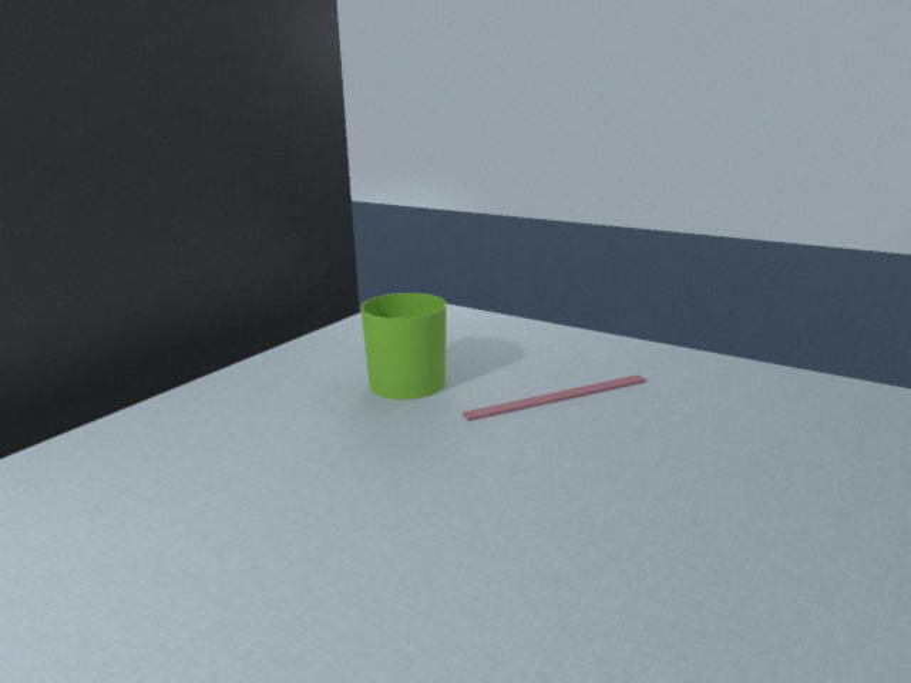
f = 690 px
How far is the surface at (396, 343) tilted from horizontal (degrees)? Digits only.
88
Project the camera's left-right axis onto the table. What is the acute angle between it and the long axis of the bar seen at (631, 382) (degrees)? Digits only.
23
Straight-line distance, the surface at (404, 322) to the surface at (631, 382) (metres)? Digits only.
0.27
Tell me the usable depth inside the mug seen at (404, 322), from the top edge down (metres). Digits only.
0.09
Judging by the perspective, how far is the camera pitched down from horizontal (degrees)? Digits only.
21
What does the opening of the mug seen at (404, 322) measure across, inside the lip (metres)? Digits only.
0.09
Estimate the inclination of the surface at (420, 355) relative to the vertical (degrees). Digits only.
2
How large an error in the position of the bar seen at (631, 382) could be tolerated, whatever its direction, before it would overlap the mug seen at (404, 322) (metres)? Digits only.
0.06
